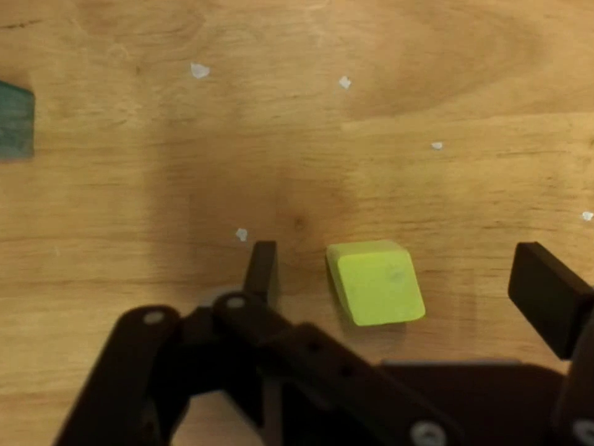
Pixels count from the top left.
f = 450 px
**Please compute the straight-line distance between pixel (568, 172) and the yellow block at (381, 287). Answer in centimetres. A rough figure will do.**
about 11 cm

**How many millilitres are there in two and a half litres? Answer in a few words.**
2,500 millilitres

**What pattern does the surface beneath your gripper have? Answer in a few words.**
Wood grain with streaks

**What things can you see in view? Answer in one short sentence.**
I can see a yellow block, part of a dark green object, some small white scraps and my black gripper on a wooden surface.

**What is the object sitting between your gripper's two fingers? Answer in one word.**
Block

